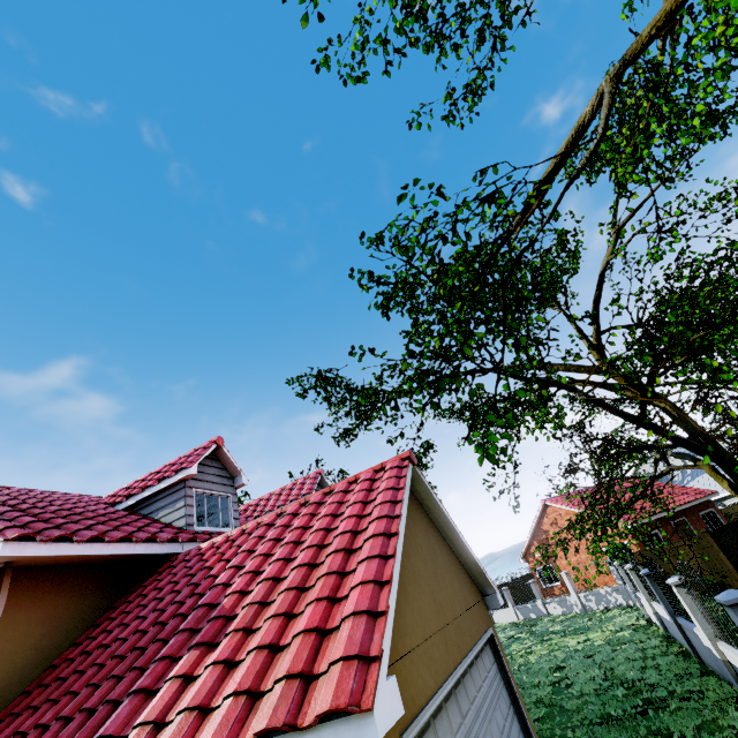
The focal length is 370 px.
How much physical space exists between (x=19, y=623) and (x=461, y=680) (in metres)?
6.88

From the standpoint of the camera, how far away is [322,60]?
271 inches

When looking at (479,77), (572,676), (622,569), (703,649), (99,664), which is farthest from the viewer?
(622,569)

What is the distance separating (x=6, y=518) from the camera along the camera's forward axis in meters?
6.89

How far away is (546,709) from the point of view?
429 inches

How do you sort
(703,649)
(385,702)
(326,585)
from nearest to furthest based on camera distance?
(385,702), (326,585), (703,649)

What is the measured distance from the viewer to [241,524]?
1284cm

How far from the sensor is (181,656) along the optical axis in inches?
169

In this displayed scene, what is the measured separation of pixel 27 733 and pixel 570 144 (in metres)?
10.4

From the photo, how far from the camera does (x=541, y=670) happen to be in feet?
47.1

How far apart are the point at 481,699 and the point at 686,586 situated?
730 cm

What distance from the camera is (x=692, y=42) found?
4.91m

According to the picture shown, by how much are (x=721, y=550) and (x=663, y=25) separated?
2180 cm

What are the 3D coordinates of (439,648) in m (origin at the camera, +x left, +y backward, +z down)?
(-0.91, -4.75, 3.60)

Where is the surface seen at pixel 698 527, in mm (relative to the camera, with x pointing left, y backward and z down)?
(-22528, -25250, 10850)

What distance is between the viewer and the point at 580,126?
515 centimetres

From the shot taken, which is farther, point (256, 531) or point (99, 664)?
point (256, 531)

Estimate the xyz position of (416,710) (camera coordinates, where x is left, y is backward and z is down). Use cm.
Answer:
(-47, -359, 333)

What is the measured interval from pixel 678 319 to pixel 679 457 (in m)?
5.51

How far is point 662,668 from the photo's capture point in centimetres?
1088

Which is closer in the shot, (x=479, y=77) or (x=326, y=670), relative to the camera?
(x=326, y=670)

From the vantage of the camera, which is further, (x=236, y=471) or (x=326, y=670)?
(x=236, y=471)

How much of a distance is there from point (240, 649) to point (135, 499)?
27.2 ft
